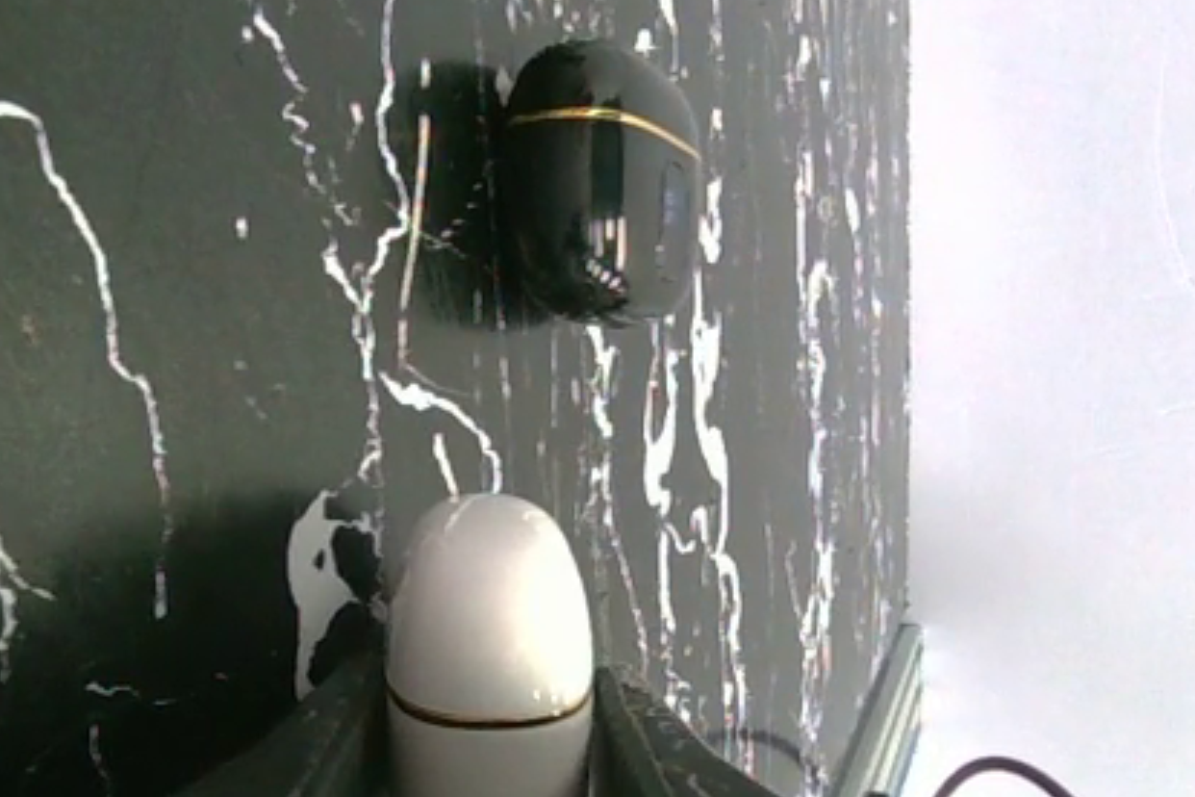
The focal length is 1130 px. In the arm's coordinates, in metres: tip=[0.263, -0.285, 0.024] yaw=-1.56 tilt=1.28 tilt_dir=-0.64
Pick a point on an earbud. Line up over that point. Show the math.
Earbud: pixel (489, 668)
Going straight down, the gripper lands at: (375, 679)
Offset right in the picture ≈ -0.029 m (measured in the arm's xy plane; from this camera angle, the point appears right of the landing spot)
Offset up in the picture ≈ 0.006 m
Picture right, in the arm's axes = (cos(yaw), sin(yaw)) = (cos(-1.56), sin(-1.56)) = (0.011, -1.000)
Picture up, in the arm's axes = (-sin(yaw), cos(yaw)) = (1.000, 0.011)
Move = offset right * picture right + offset up * picture up = -0.029 * (0.011, -1.000) + 0.006 * (1.000, 0.011) = (0.006, 0.029) m
Target = tip + move = (0.263, -0.285) + (0.006, 0.029) = (0.269, -0.256) m
Distance to move = sqrt(0.006^2 + 0.029^2) = 0.030 m
Lined up to begin with (within 0.02 m)? 0.030 >= 0.02, so no
